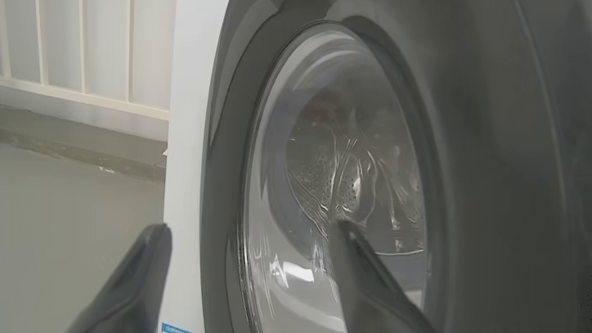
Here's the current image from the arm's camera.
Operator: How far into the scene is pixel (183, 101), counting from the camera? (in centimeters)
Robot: ~51 cm
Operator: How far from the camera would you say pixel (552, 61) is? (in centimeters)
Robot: ~10 cm
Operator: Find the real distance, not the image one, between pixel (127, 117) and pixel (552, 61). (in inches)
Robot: ~65 in
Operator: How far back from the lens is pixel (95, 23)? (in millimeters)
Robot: ~1362 mm
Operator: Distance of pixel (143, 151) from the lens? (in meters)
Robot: ~1.45 m
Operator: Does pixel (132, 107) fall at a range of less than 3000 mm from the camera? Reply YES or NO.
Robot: YES
